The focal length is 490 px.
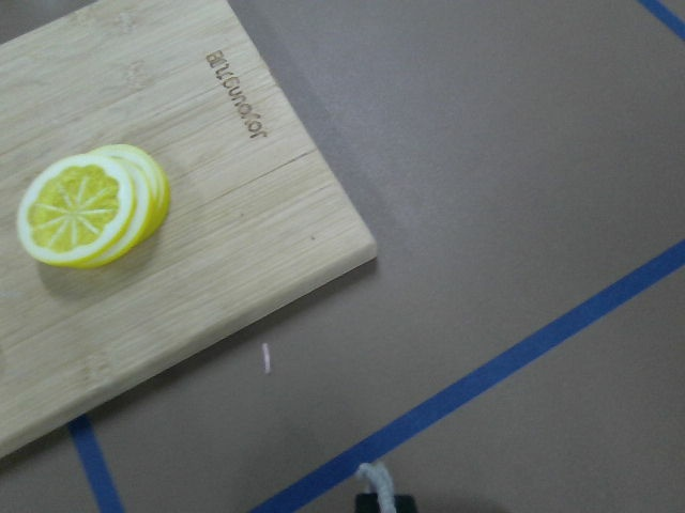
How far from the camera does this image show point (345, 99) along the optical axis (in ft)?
0.953

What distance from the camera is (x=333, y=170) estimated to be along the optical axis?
0.273 m

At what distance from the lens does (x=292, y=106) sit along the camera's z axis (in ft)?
0.958

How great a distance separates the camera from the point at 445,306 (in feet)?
0.789

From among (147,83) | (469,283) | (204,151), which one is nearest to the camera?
(469,283)

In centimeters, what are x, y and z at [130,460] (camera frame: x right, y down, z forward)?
(-9.8, 9.5, 22.8)

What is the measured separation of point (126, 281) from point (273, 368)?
0.084m

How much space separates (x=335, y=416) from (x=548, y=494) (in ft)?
0.314

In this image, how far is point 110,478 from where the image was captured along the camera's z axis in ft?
0.739

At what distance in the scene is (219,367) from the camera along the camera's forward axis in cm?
24.0

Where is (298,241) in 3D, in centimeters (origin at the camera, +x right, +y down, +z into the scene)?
(-2.2, -0.7, 24.3)

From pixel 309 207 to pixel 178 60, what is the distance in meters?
0.129

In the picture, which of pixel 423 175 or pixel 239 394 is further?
pixel 423 175

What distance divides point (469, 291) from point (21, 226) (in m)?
0.218

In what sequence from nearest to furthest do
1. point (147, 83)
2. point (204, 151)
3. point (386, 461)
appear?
point (386, 461), point (204, 151), point (147, 83)

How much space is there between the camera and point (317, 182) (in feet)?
0.832

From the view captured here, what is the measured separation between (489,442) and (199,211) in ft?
0.580

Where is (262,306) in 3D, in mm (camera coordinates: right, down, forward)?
(-38, 24, 235)

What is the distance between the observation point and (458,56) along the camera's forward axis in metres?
0.295

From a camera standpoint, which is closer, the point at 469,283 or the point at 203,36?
the point at 469,283

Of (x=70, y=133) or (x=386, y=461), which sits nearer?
(x=386, y=461)

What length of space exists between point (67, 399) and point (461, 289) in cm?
19.0

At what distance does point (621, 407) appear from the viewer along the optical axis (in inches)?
8.54
